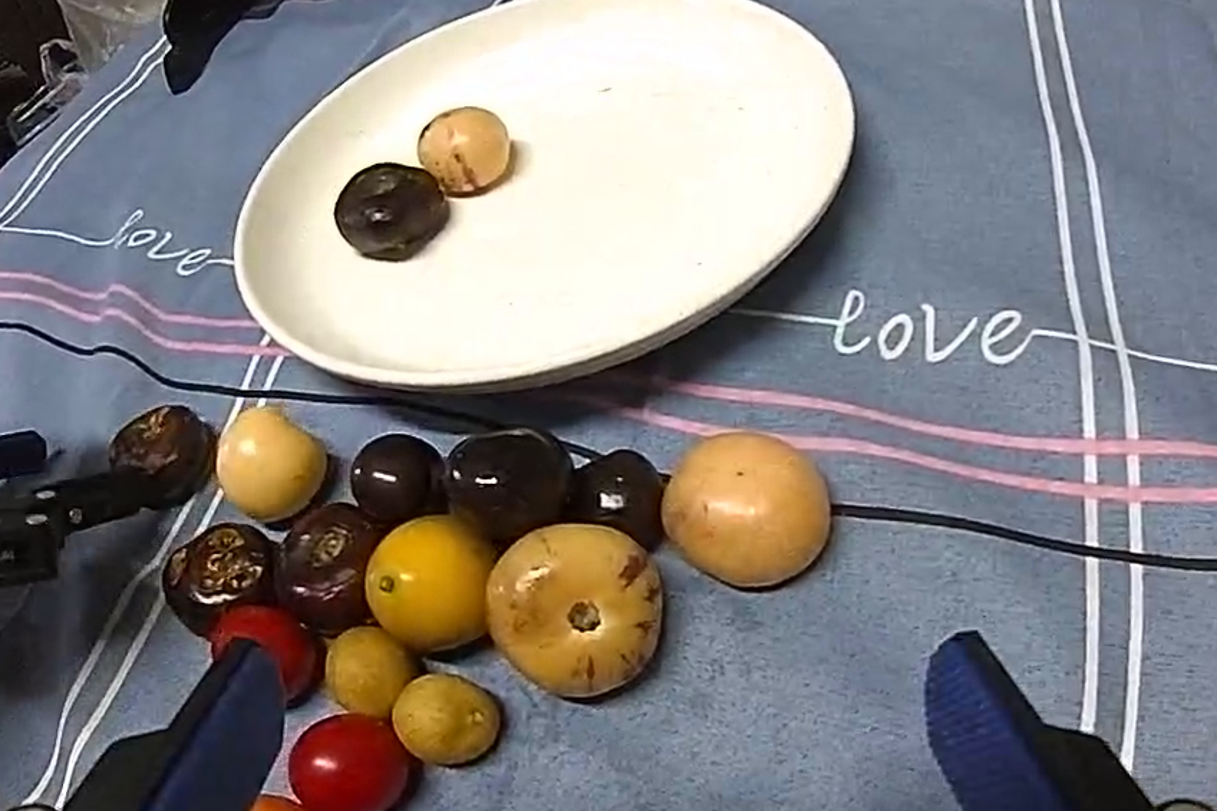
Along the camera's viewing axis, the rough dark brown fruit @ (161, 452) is twelve inches out.
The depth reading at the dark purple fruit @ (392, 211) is thirteen inches.
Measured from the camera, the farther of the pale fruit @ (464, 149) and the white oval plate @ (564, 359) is the pale fruit.
